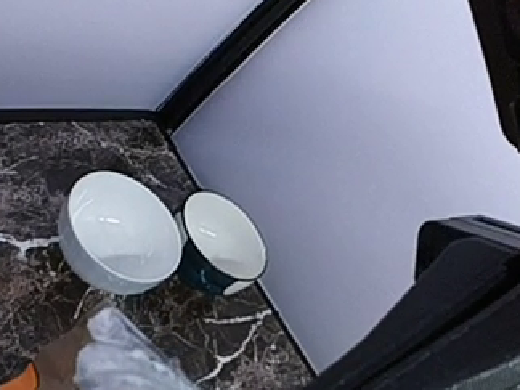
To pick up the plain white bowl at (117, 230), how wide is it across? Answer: Maybe 12 centimeters.
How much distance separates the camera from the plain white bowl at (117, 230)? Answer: Somewhere near 51 centimeters.
